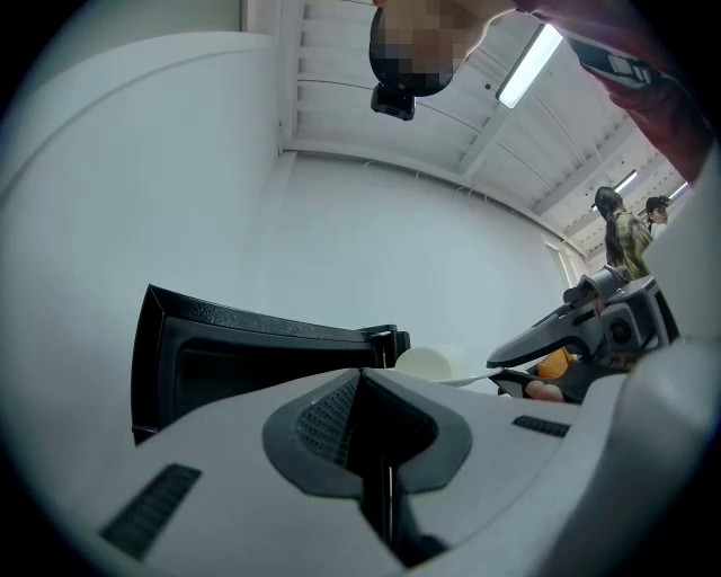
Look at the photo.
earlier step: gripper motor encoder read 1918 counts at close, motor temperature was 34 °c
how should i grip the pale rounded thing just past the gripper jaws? gently, without squeezing hard
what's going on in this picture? a fisheye view past a gripper's dark textured jaws shows a black angular object, a pale rounded thing, another gripper on the right, and people in a white room.
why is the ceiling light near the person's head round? it isn't round, it's a long straight strip light.
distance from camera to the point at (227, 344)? 0.148 m
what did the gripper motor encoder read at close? 1918 counts
